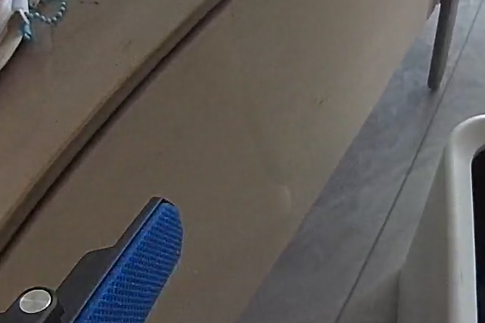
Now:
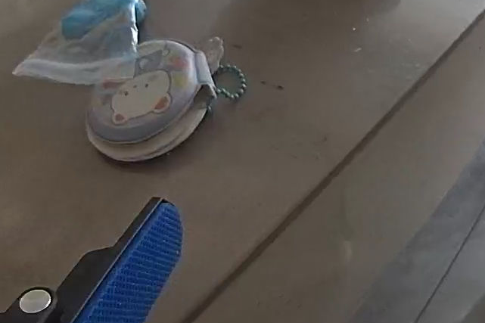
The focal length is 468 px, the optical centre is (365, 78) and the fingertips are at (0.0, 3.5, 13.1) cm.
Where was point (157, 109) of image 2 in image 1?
out of view
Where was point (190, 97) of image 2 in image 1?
[2, 25]
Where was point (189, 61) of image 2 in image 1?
out of view
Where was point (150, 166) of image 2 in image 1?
out of view
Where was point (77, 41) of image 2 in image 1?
out of view
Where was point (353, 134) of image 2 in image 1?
[157, 33]
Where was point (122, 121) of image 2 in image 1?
out of view
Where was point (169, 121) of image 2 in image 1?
out of view
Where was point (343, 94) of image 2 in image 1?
out of view
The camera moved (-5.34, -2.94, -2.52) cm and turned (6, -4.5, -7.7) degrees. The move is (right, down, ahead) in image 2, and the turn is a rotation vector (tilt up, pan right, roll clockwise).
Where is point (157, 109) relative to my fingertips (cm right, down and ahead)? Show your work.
Match in image 1: out of view, so can't triangulate
Depth by eye ~ 16.6 cm
Right of the camera ~ -8.0 cm
Down from the camera ~ 1.2 cm
From the fingertips = (right, down, depth) - fingertips = (-8.0, 1.2, 16.6) - (0.0, 3.5, 13.1) = (-8.0, -2.3, 3.5) cm
If I closed now, would that point be between the fingertips? no
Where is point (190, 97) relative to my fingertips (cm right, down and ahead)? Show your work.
Match in image 1: (2, 25)
Lens distortion: too large to triangulate
Depth by eye ~ 17.2 cm
Right of the camera ~ -6.8 cm
Down from the camera ~ 0.7 cm
From the fingertips = (right, down, depth) - fingertips = (-6.8, 0.7, 17.2) - (0.0, 3.5, 13.1) = (-6.8, -2.8, 4.1) cm
If I closed now, would that point be between the fingertips? no
